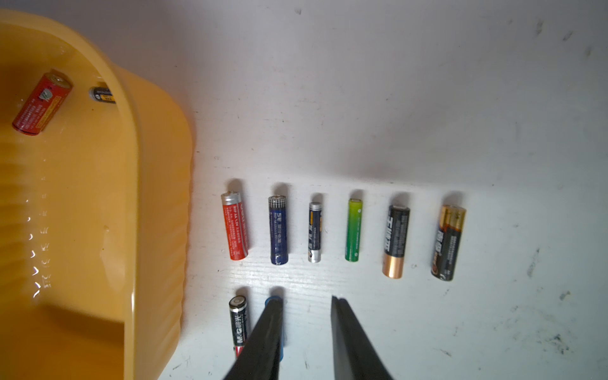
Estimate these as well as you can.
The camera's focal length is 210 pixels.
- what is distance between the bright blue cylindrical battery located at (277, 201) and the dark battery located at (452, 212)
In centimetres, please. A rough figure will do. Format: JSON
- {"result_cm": 12}
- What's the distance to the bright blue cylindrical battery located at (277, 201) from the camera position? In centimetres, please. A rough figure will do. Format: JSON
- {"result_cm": 15}
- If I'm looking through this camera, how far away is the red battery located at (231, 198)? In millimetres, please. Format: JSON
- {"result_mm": 152}
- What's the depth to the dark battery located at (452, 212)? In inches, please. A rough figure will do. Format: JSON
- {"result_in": 6}
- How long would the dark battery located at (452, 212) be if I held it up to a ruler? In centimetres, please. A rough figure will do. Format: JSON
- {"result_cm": 5}
